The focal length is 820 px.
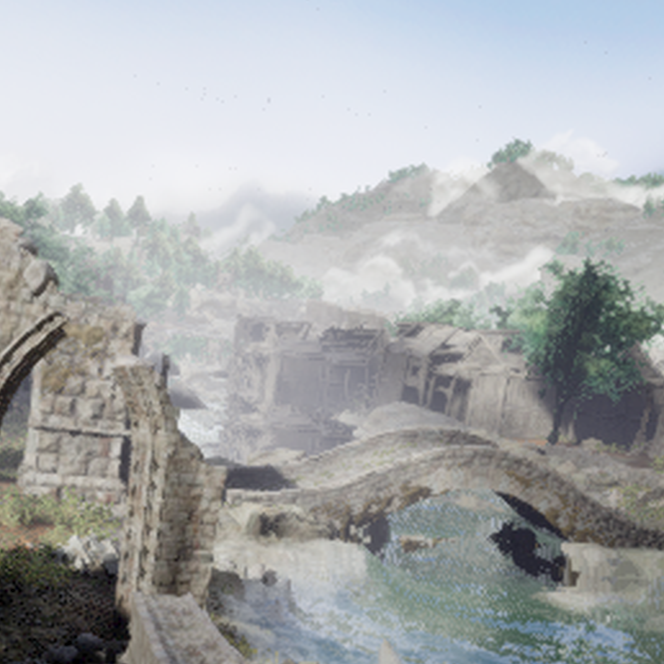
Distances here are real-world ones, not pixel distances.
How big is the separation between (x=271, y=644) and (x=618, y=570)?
61.5 ft

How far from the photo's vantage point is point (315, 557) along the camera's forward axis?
26.4 m

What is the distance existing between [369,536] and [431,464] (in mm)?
3620

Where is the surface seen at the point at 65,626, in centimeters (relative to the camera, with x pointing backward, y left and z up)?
(-1479, 509, -567)

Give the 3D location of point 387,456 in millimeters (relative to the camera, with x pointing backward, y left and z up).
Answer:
(-33458, -2191, -5341)

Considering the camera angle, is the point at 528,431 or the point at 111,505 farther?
the point at 528,431

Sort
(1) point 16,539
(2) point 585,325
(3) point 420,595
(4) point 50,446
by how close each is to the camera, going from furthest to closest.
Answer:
(2) point 585,325 > (3) point 420,595 > (4) point 50,446 > (1) point 16,539

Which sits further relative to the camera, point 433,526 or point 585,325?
point 585,325

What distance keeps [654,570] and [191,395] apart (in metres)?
44.4

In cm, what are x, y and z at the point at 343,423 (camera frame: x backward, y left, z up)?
(-7646, -91, -906)

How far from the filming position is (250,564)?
24239 millimetres

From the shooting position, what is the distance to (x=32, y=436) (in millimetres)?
25202

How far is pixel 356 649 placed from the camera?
844 inches

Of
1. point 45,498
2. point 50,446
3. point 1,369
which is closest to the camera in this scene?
point 1,369

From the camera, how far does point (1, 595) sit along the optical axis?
15.4m

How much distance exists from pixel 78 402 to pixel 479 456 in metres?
15.4

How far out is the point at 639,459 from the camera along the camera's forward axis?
175ft

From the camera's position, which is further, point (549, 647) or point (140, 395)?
point (549, 647)

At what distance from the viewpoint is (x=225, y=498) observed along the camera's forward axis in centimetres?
2975

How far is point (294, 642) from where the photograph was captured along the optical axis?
62.6ft

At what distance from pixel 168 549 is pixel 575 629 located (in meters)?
17.2

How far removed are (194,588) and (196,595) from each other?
176 millimetres

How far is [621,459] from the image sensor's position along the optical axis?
53.4 meters
